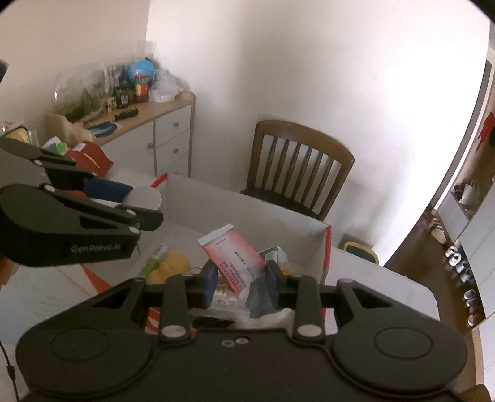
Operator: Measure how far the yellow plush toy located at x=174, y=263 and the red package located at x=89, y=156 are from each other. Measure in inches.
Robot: 14
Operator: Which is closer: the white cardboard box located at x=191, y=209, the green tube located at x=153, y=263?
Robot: green tube
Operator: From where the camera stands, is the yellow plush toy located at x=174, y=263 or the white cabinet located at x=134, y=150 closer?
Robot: yellow plush toy
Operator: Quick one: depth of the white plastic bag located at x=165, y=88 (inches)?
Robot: 36
